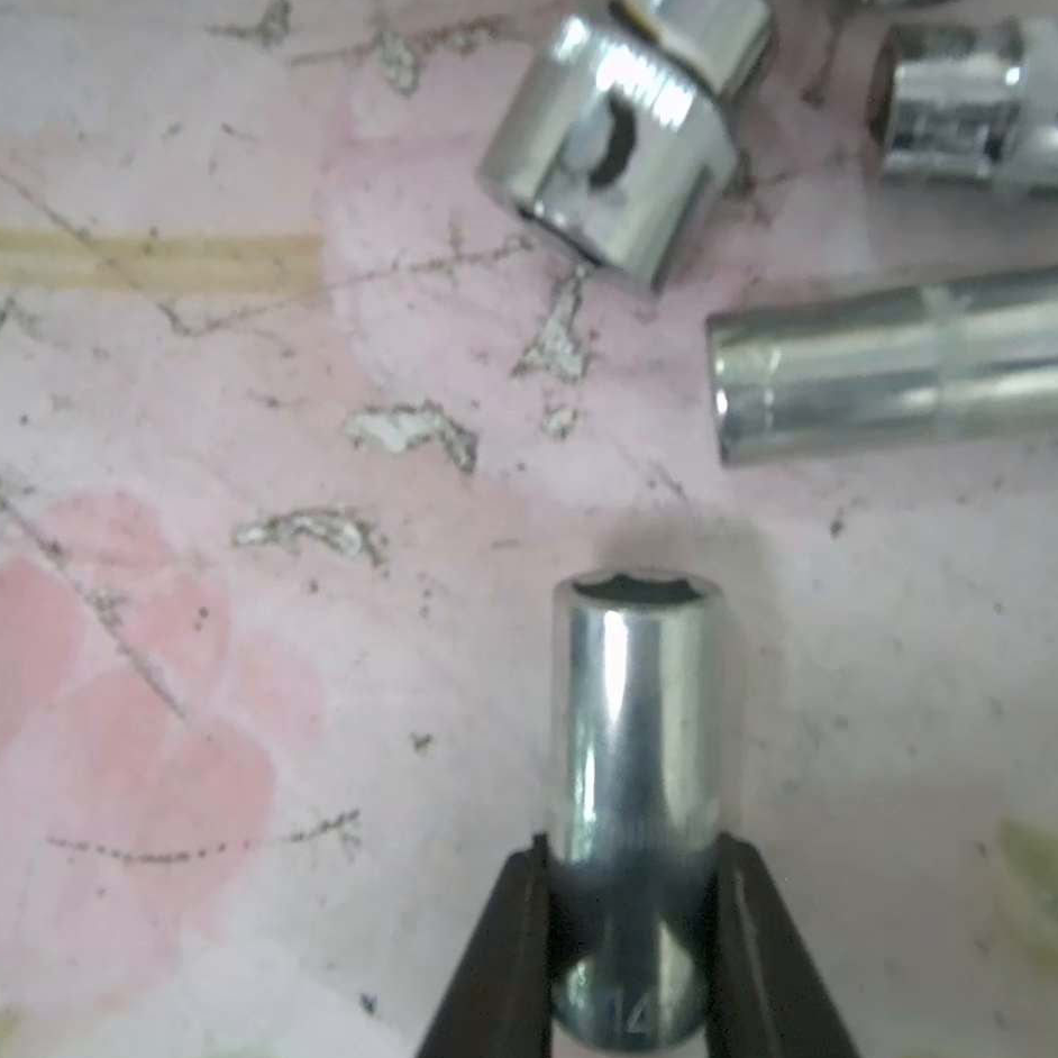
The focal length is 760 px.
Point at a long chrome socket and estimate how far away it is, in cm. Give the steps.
Position in the image: (636, 796)
Opposite edges: (551, 809), (721, 814)
Size in the image = sqrt((721 - 551)^2 + (814 - 809)^2) = 170 px
Physical size: about 1.9 cm
Depth = focal length * physical size / size in the image = 760 * 1.9 / 170 = 8.5 cm
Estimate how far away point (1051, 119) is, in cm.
7.5
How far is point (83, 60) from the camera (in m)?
0.102
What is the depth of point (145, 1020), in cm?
10.9
